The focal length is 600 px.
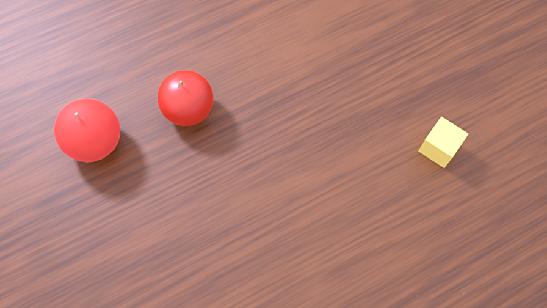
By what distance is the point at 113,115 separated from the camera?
0.663 metres

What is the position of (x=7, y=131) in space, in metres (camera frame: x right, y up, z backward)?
(-0.311, 0.026, -0.704)

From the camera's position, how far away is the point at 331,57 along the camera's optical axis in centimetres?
74.4

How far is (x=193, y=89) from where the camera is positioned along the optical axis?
66.2 cm

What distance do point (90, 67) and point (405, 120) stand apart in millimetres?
387

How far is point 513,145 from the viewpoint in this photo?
2.303 ft

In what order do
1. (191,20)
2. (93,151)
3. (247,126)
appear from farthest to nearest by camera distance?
(191,20) > (247,126) > (93,151)

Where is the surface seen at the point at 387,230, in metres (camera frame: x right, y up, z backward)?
(0.126, -0.084, -0.663)

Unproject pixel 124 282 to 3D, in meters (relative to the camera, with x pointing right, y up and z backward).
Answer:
(-0.159, -0.137, -0.640)

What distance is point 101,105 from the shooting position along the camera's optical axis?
65.8 centimetres

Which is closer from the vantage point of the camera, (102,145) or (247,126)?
(102,145)

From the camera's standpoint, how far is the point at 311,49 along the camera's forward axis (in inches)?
29.42

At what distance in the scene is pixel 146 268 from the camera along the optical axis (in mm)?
646

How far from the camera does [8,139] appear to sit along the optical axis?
27.56 inches

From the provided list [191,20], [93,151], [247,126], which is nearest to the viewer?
[93,151]

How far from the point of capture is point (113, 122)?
2.157 ft

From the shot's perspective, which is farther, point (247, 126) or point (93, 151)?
point (247, 126)

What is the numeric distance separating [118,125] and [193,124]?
8.2 cm

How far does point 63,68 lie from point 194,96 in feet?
0.622

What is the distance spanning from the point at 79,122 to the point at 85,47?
0.488ft

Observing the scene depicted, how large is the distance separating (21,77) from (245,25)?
0.924 feet

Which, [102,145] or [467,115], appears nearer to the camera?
[102,145]

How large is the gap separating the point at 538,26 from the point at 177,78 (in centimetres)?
45.9
